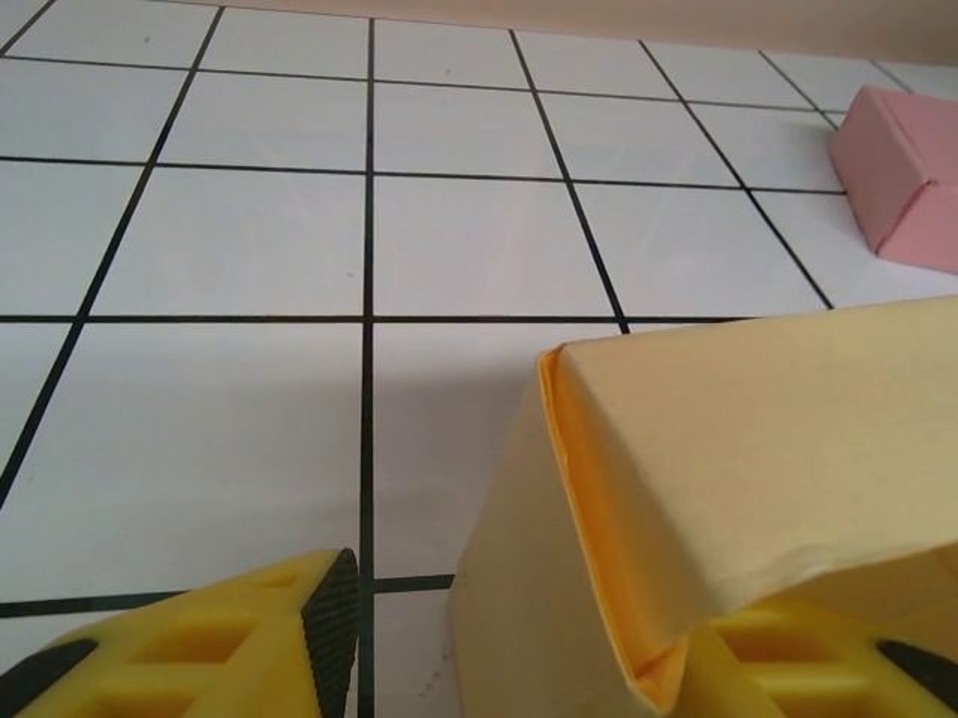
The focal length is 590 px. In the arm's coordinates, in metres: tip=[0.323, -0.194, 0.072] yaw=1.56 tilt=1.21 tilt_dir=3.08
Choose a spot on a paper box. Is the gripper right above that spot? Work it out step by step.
Paper box: at (693, 471)
Going straight down, the gripper lands at: (453, 669)
Gap right in the picture ≈ 0.019 m
Gap up in the picture ≈ -0.001 m
Picture right, in the arm's axes = (cos(yaw), sin(yaw)) = (cos(1.56), sin(1.56)) = (0.011, 1.000)
Picture up, in the arm's axes = (-sin(yaw), cos(yaw)) = (-1.000, 0.011)
Move = gap right × picture right + gap up × picture up = 0.019 × (0.011, 1.000) + (-0.001) × (-1.000, 0.011) = (0.001, 0.019) m
Goal = tip + move = (0.323, -0.194) + (0.001, 0.019) = (0.324, -0.175) m
Distance to move = √(0.001² + 0.019²) = 0.019 m
Lined up (within 0.02 m)? 0.019 < 0.02, so yes
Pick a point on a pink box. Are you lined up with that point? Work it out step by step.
Pink box: at (895, 141)
Going straight down, the gripper lands at: (453, 669)
Gap right in the picture ≈ 0.207 m
Gap up in the picture ≈ 0.237 m
Picture right, in the arm's axes = (cos(yaw), sin(yaw)) = (cos(1.56), sin(1.56)) = (0.011, 1.000)
Picture up, in the arm's axes = (-sin(yaw), cos(yaw)) = (-1.000, 0.011)
Move = gap right × picture right + gap up × picture up = 0.207 × (0.011, 1.000) + 0.237 × (-1.000, 0.011) = (-0.235, 0.210) m
Goal = tip + move = (0.323, -0.194) + (-0.235, 0.210) = (0.088, 0.016) m
Distance to move = √((-0.235)² + 0.210²) = 0.315 m
Lined up (within 0.02 m)? 0.315 ≥ 0.02, so no
